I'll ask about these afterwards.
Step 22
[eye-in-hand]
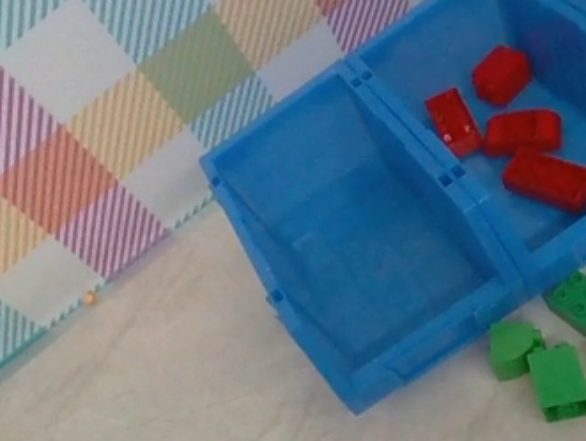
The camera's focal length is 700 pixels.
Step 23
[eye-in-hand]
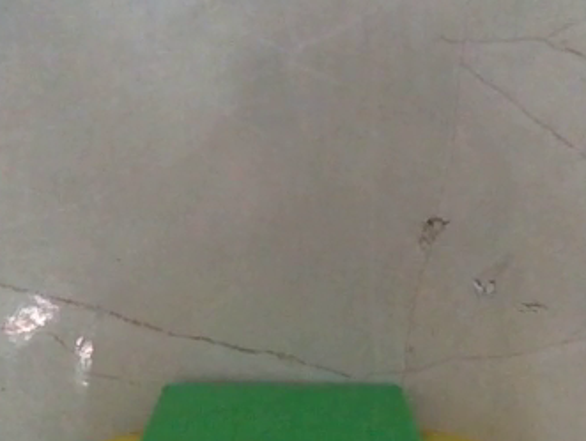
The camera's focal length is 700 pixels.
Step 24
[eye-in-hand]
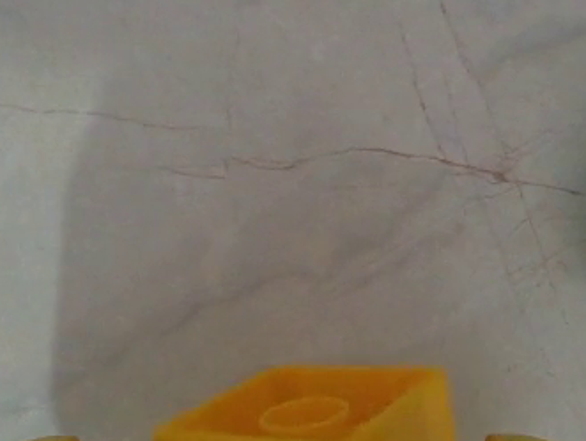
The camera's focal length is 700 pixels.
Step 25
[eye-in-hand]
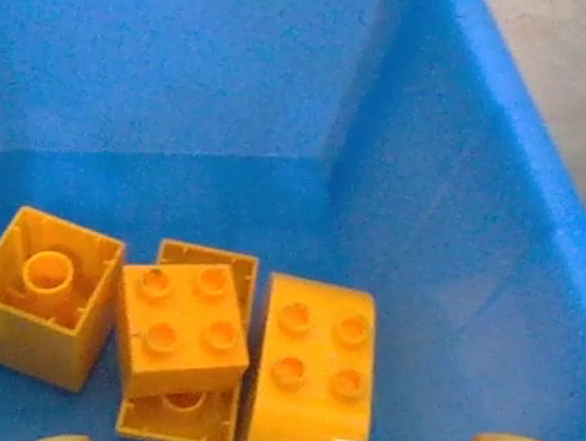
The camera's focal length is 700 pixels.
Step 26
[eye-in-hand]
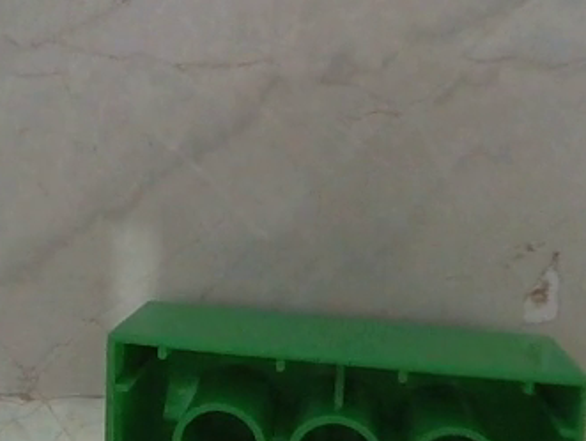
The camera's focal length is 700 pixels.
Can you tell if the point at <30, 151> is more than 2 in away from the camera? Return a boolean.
True
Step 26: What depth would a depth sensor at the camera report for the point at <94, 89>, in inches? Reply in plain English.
Maybe 4.4 in.
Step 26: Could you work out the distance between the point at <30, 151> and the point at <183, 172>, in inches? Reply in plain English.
About 1.0 in.
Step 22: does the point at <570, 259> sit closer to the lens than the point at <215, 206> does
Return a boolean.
True
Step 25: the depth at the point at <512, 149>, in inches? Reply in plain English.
6.6 in or so.
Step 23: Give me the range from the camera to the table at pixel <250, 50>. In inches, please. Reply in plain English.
Somewhere near 3.4 in.
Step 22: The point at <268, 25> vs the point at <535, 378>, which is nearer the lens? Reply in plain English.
The point at <535, 378> is the nearer one.
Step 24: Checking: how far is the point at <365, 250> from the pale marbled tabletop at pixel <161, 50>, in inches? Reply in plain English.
Close to 1.9 in.
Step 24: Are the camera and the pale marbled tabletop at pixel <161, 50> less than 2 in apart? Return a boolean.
False
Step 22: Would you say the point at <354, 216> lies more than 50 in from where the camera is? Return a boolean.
False
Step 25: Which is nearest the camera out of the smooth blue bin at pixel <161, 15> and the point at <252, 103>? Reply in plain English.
The nearer one is the smooth blue bin at pixel <161, 15>.
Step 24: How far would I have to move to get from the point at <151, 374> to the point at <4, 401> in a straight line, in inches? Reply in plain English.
Straight line: 1.0 in.
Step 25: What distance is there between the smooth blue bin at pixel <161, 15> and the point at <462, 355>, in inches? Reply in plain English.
Estimated: 5.5 in.
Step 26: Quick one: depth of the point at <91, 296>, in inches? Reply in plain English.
4.6 in.
